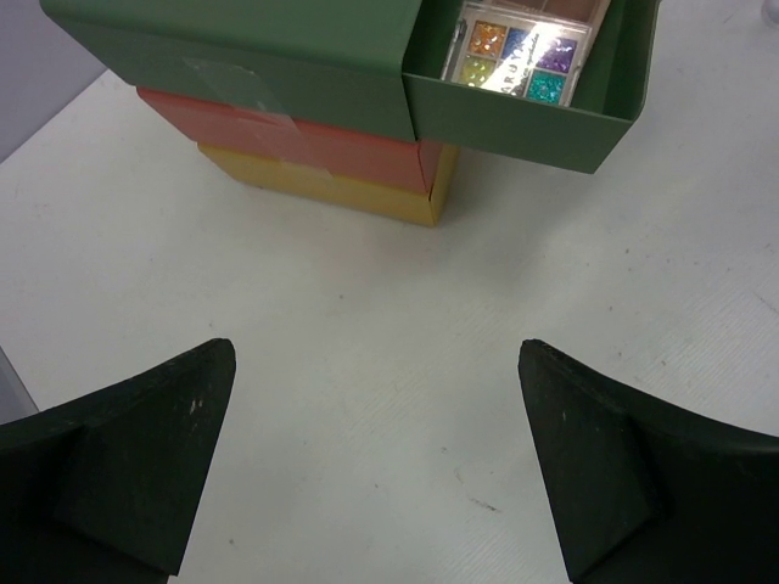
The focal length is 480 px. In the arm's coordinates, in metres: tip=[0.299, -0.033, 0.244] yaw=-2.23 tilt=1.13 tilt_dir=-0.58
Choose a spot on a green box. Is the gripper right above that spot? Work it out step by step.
Green box: pixel (345, 63)
Going straight down, the gripper lands at: (438, 390)
Error right in the picture ≈ -0.021 m
Error up in the picture ≈ 0.135 m
Picture right, in the arm's axes = (cos(yaw), sin(yaw)) = (cos(-2.23), sin(-2.23)) = (-0.612, -0.790)
Picture up, in the arm's axes = (-sin(yaw), cos(yaw)) = (0.790, -0.612)
Move = error right · picture right + error up · picture up = -0.021 · (-0.612, -0.790) + 0.135 · (0.790, -0.612) = (0.120, -0.066) m
New position = tip + move = (0.299, -0.033) + (0.120, -0.066) = (0.419, -0.099) m
Length of the move = √(0.120² + (-0.066)²) = 0.137 m
Lined up (within 0.02 m)? 0.137 ≥ 0.02, so no
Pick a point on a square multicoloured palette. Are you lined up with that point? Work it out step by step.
Square multicoloured palette: pixel (520, 54)
Going straight down, the gripper lands at: (438, 390)
Error right in the picture ≈ 0.063 m
Error up in the picture ≈ 0.169 m
Picture right, in the arm's axes = (cos(yaw), sin(yaw)) = (cos(-2.23), sin(-2.23)) = (-0.612, -0.790)
Picture up, in the arm's axes = (-sin(yaw), cos(yaw)) = (0.790, -0.612)
Move = error right · picture right + error up · picture up = 0.063 · (-0.612, -0.790) + 0.169 · (0.790, -0.612) = (0.095, -0.153) m
New position = tip + move = (0.299, -0.033) + (0.095, -0.153) = (0.394, -0.186) m
Length of the move = √(0.095² + (-0.153)²) = 0.180 m
Lined up (within 0.02 m)? 0.180 ≥ 0.02, so no
